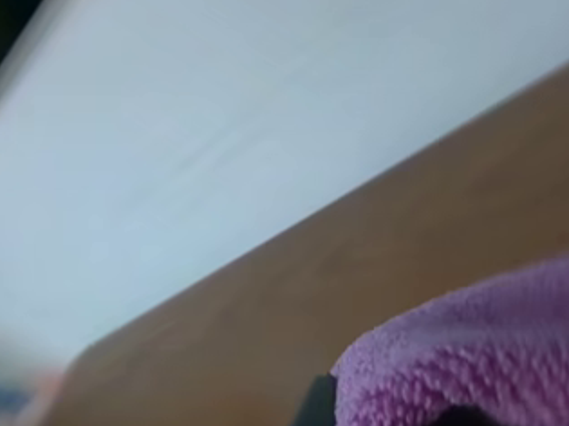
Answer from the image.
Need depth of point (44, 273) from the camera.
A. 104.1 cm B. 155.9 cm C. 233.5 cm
A
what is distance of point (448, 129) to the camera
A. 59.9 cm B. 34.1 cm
A
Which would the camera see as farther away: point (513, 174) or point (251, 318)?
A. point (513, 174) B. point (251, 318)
B
